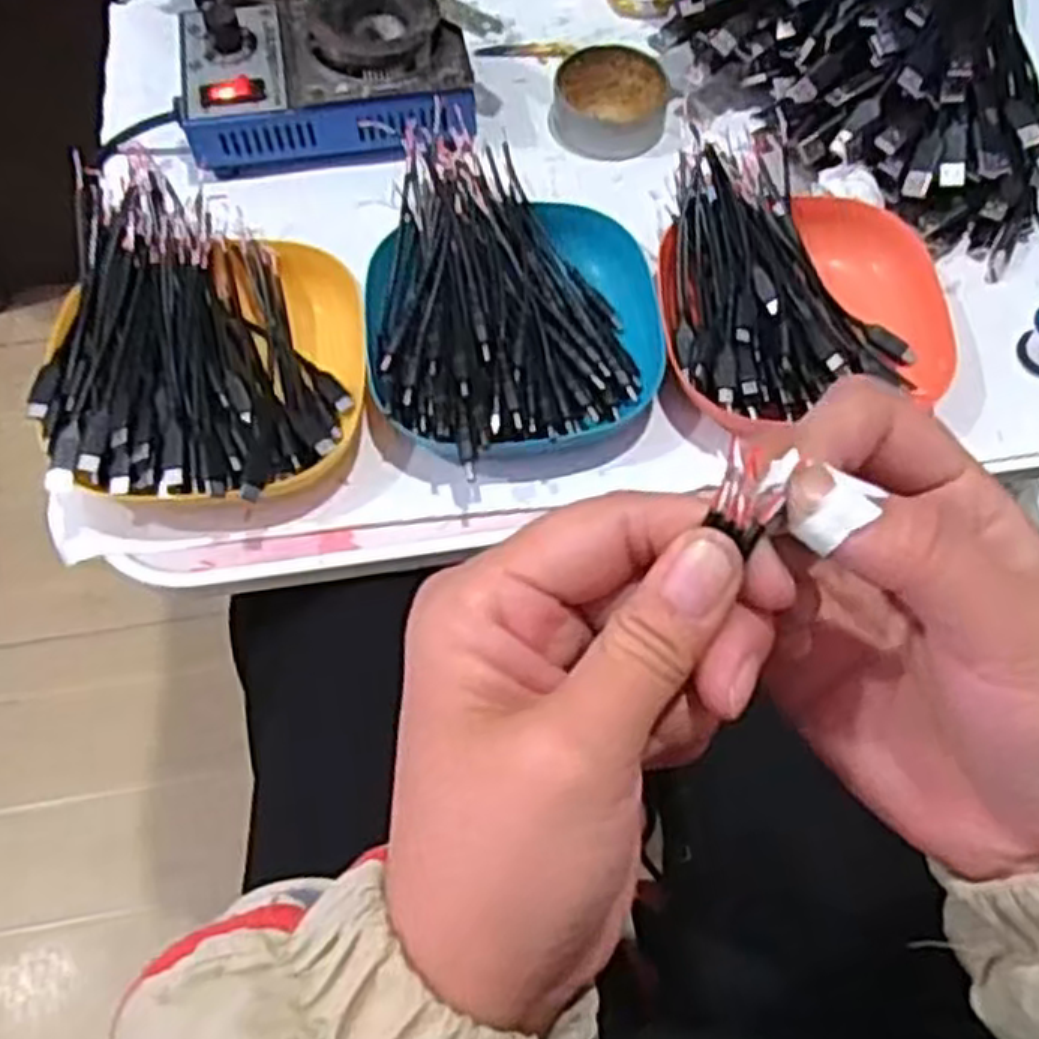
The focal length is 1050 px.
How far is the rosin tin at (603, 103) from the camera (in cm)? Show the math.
Endpoints: (552, 98), (670, 98)
Actual span ≈ 6.8 cm
Apparent span = 670 - 552 = 118 px
Distance = focal length * actual span / apparent span = 1050 * 6.8 / 118 = 60.5 cm
